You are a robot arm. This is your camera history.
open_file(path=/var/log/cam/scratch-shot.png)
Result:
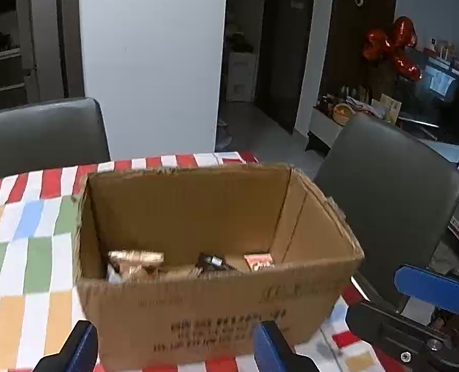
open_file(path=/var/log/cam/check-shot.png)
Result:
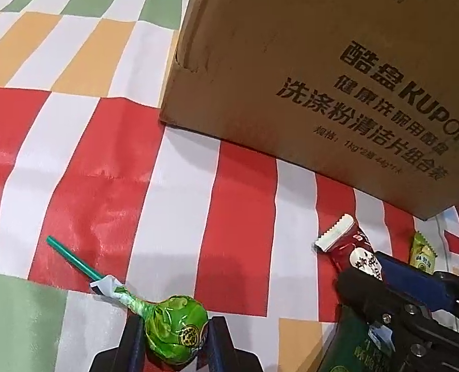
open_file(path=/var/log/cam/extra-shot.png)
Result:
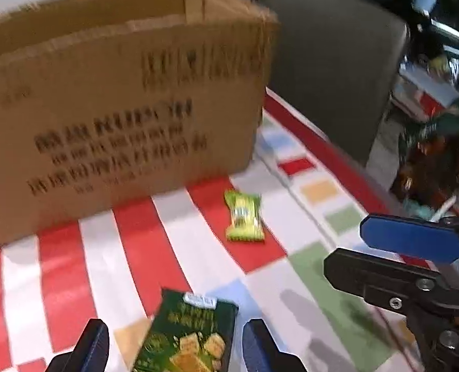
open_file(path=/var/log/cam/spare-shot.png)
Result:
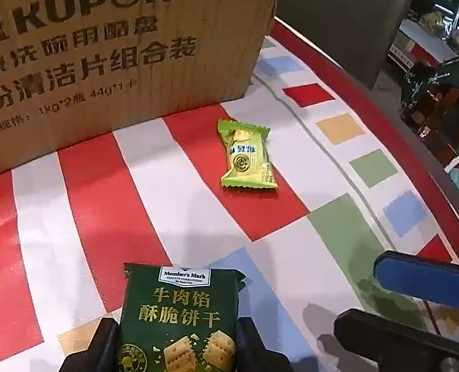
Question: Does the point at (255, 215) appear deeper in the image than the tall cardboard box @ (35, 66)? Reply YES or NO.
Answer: YES

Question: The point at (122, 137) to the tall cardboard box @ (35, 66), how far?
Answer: 0.07m

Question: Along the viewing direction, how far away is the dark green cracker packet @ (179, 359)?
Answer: 0.10m

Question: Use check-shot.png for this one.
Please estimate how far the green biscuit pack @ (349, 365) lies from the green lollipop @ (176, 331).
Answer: 0.08m

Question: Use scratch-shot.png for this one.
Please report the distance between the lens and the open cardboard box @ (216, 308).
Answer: 0.23m

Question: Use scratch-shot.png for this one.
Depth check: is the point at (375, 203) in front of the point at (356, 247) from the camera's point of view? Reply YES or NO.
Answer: NO

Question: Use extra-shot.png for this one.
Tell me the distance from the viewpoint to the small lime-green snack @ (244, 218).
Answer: 0.24m

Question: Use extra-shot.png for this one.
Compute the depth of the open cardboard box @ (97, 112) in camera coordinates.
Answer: 0.17m

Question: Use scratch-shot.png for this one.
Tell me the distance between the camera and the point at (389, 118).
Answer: 2.43m

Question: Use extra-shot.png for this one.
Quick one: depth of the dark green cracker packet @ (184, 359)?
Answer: 0.15m

